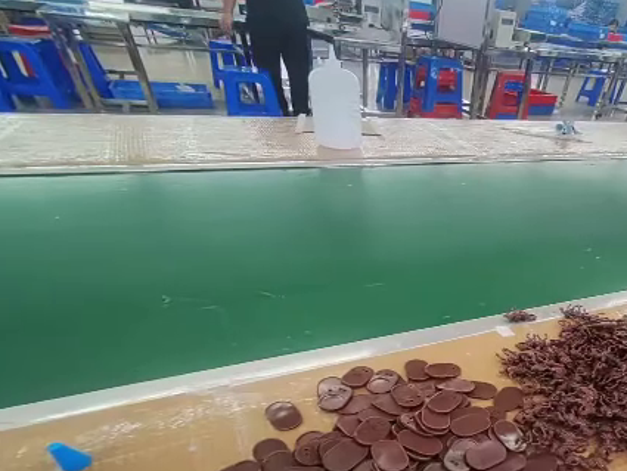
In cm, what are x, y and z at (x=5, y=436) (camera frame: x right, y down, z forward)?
(-21.3, 19.2, 37.8)

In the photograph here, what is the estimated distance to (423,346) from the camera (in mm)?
420

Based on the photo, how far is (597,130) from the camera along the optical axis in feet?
4.296

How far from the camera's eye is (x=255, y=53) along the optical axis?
3.602 m

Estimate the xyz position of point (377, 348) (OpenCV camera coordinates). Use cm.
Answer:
(5.6, 14.2, 43.5)

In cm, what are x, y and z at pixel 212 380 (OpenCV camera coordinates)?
(-8.6, 16.4, 41.3)

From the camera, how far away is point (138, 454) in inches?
13.41

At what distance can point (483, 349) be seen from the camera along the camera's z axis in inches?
15.79

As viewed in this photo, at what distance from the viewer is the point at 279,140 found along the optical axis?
1.084 metres

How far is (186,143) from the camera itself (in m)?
1.043

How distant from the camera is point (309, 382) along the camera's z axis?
386 mm

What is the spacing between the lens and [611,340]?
1.215 ft
